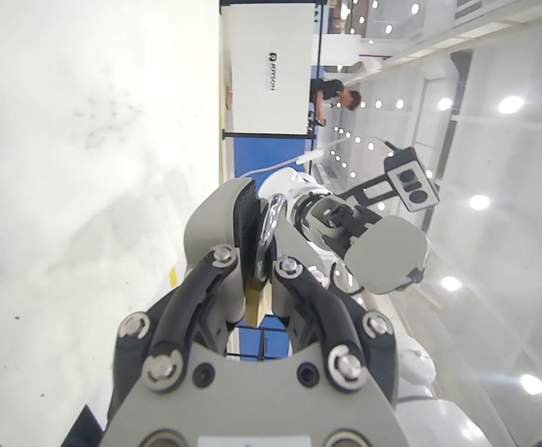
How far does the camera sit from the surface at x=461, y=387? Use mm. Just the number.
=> 6669
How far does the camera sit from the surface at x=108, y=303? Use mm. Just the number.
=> 289
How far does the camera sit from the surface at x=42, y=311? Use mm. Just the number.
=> 196
